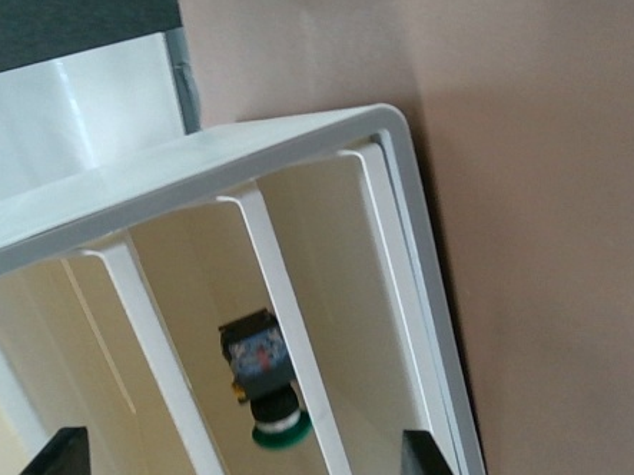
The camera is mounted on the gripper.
less depth (point (435,13) vs point (527,444)): point (435,13)
point (29,228) depth from viewpoint: 9.8 inches
additional distance point (427,263) beyond point (505,100): 2.9 inches
